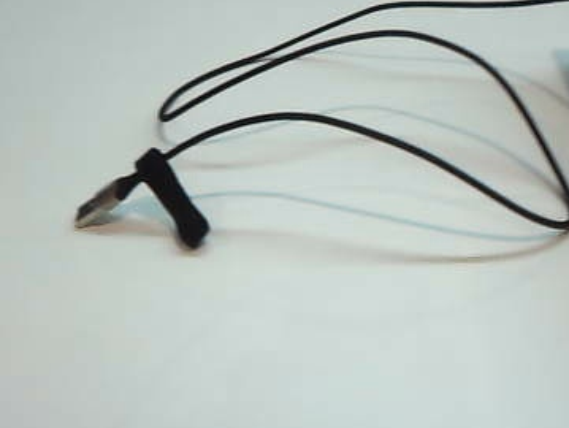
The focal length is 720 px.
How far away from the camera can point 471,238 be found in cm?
31.3

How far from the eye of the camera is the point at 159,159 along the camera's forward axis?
323 millimetres

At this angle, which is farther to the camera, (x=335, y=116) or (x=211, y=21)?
(x=211, y=21)

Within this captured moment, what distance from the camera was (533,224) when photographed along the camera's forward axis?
31.6 centimetres

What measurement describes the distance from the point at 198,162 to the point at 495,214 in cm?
15.3

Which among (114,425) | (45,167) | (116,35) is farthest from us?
(116,35)

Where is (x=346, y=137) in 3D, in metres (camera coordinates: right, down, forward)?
(0.033, -0.042, 0.387)

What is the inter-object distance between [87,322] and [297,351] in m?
0.087

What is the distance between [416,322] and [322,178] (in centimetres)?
10.5

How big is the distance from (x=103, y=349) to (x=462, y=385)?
5.34 inches

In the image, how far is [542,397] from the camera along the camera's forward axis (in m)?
0.246

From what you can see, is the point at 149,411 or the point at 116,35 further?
the point at 116,35

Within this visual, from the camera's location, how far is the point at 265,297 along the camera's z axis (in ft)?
0.971

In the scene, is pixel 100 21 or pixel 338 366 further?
pixel 100 21

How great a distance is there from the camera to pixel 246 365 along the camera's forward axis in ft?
0.882

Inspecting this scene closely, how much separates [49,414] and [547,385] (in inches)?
6.89

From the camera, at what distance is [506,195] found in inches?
13.17

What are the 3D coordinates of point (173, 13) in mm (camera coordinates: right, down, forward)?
(-84, -151, 541)

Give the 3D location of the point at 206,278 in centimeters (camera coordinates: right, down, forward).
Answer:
(-3.3, 2.7, 30.8)

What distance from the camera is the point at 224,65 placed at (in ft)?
1.522

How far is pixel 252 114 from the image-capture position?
414 mm

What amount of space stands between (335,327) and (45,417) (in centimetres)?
11.0

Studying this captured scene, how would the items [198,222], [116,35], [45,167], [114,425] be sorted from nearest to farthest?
[114,425] < [198,222] < [45,167] < [116,35]
